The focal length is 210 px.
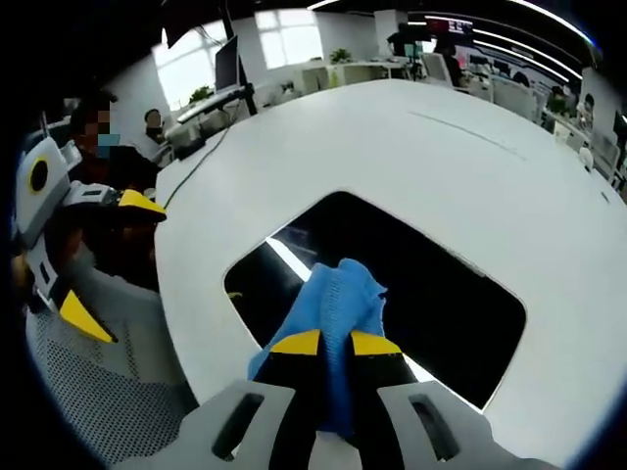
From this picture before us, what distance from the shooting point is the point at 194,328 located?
0.15 meters

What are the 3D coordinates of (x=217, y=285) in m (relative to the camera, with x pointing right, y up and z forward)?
(-0.104, -0.044, 0.177)

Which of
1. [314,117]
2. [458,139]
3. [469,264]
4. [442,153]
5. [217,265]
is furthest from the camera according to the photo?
[314,117]

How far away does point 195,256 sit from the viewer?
20.7 centimetres

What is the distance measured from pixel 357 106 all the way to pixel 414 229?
45.5 cm

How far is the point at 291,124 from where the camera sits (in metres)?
0.43

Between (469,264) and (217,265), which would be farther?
(217,265)

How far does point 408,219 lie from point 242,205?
0.20 metres

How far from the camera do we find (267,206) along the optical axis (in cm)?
23.8

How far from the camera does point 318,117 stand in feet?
1.44

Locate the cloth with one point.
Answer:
(338, 304)

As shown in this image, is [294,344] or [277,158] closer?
[294,344]

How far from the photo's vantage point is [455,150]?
0.27 meters

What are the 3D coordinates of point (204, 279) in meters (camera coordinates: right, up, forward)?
(-0.124, -0.041, 0.183)

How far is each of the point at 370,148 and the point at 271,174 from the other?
0.509ft

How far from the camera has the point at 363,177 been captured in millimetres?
243

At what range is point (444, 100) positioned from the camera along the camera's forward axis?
0.50 m

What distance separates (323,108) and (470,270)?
541 mm

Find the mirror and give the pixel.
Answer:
(441, 294)
